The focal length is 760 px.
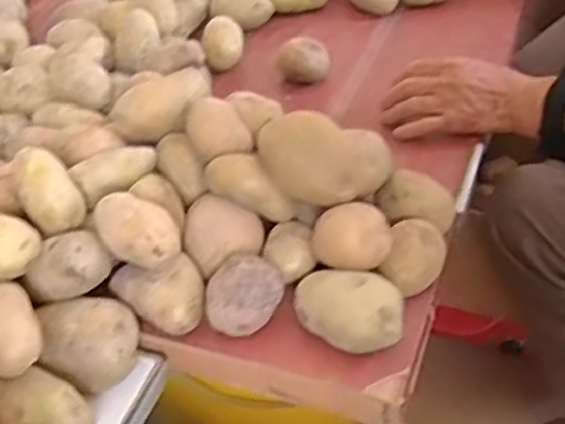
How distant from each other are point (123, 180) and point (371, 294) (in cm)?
22.9

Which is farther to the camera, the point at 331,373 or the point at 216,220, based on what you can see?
the point at 216,220

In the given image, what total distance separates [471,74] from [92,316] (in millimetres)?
433

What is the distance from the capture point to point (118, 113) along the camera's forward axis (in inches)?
26.60

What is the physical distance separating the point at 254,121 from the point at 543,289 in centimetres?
31.5

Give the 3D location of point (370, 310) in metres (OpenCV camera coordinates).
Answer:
(0.062, 0.070, 0.540)

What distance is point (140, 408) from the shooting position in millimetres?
565

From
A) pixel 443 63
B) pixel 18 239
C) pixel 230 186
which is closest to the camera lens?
pixel 18 239

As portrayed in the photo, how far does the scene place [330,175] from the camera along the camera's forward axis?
58.4 cm

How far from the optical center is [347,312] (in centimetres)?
54.6

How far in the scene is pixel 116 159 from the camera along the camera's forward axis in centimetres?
62.9

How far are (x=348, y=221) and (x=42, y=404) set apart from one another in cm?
25.2

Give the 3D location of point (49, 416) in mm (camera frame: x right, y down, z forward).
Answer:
(-152, 133, 495)

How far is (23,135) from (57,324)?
25.1 cm

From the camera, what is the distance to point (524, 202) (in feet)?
2.328

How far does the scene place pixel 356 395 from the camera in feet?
1.807

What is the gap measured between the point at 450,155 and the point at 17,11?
56.6 centimetres

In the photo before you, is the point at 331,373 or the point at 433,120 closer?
the point at 331,373

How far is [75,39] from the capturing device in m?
0.887

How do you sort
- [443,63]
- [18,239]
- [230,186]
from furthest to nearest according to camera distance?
[443,63] → [230,186] → [18,239]

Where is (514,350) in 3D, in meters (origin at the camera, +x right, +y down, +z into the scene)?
(0.313, 0.187, 1.031)

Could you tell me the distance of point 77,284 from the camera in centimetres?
56.4

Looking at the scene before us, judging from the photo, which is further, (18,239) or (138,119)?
(138,119)
